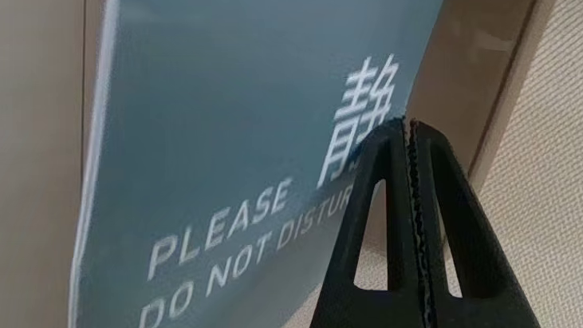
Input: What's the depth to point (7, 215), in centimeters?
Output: 52.8 cm
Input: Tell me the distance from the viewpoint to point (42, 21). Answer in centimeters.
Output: 46.9 cm
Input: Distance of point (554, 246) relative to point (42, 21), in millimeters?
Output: 457 mm
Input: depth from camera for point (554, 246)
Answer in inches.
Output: 5.9 in
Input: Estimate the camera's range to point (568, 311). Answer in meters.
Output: 0.154 m
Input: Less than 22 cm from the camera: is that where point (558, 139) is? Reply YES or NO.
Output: YES
